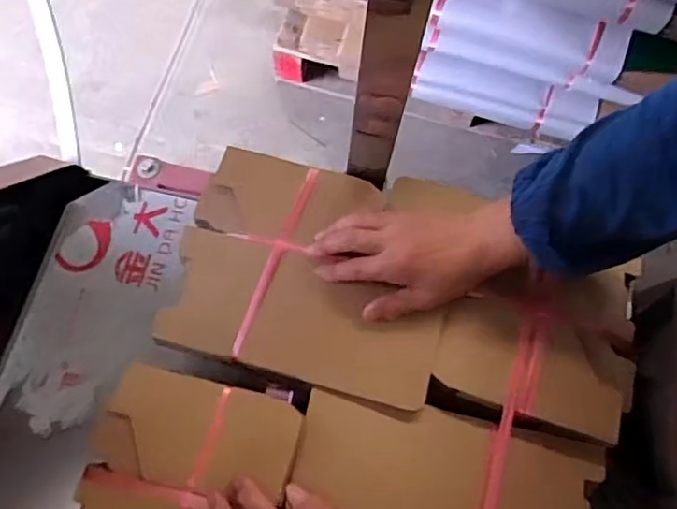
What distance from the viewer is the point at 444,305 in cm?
54.4

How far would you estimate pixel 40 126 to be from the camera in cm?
170.5

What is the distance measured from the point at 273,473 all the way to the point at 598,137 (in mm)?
395

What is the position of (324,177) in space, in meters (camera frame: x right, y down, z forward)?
(-0.015, -0.078, 0.598)

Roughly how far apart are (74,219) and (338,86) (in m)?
1.044

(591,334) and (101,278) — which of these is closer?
(591,334)

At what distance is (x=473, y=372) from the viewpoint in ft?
1.739

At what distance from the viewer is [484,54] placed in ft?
4.205

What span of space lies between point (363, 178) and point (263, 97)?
3.913 feet

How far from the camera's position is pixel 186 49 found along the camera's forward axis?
1.753 m

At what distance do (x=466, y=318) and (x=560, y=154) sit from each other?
6.51 inches

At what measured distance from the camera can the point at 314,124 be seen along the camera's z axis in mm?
1690

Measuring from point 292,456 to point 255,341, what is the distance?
106 mm

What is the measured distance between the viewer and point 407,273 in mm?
521

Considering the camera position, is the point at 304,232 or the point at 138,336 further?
the point at 138,336

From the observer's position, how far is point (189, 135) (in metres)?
1.646

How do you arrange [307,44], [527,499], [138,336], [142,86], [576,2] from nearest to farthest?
[527,499], [138,336], [576,2], [307,44], [142,86]

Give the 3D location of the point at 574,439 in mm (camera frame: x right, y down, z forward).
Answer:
(210, 164, 527)

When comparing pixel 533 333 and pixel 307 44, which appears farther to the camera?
pixel 307 44

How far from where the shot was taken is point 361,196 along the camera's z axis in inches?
23.01

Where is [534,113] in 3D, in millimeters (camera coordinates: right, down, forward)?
(465, -334, 1411)

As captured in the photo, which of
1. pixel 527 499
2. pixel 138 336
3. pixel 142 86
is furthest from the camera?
pixel 142 86

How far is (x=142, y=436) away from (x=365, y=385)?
201 mm
